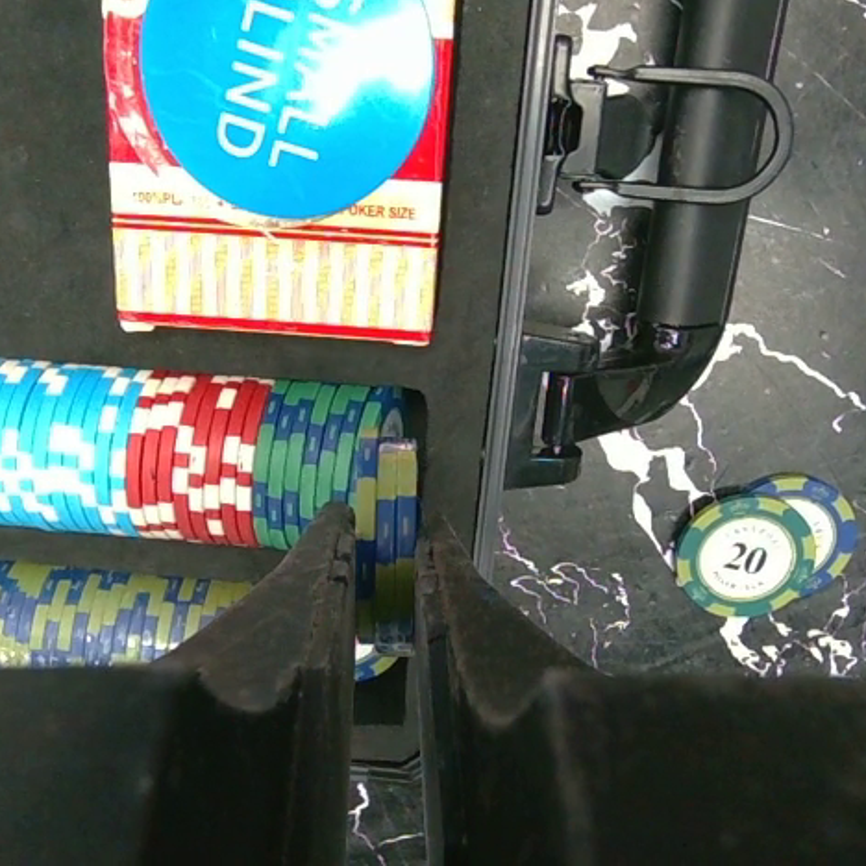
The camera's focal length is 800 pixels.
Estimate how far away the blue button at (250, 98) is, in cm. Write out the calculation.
Physical span ≈ 4.8 cm
Opposite edges: (147, 98), (430, 98)
Span in pixels = 430 - 147 = 283 px
Depth = focal length · physical span / span in pixels = 800 · 4.8 / 283 = 13.6 cm
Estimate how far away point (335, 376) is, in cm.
17.5
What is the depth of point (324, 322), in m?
0.163
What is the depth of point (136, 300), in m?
0.163
